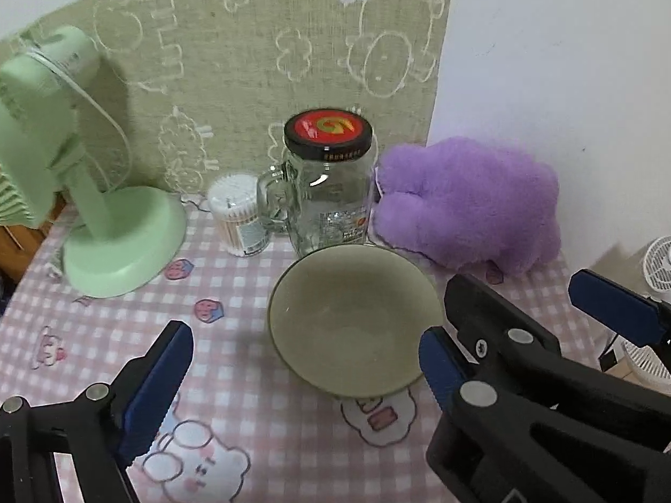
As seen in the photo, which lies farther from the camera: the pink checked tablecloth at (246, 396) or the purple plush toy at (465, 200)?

the purple plush toy

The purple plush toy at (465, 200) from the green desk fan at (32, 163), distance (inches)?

14.3 in

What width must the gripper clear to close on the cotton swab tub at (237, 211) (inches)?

1.7 in

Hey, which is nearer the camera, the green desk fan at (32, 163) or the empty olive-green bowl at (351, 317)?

the green desk fan

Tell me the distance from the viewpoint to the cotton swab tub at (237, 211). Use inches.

11.9 in

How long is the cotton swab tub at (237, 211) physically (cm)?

8.6 cm

